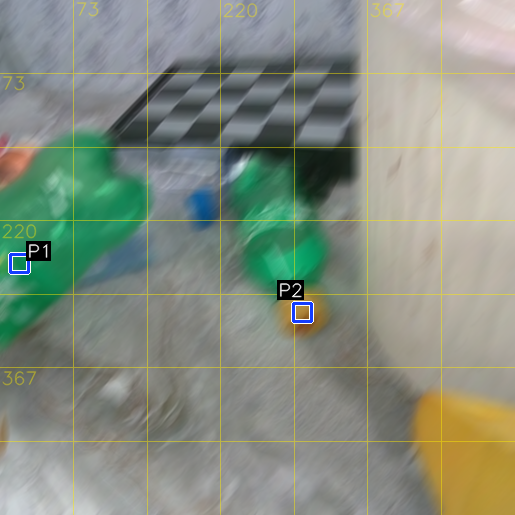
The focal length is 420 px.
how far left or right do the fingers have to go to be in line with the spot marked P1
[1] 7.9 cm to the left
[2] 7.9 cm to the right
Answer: 1
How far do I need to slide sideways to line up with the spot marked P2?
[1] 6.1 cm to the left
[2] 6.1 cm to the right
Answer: 2
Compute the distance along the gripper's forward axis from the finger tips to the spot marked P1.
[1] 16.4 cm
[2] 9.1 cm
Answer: 2
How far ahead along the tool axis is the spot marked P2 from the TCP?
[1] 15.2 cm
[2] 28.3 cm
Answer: 1
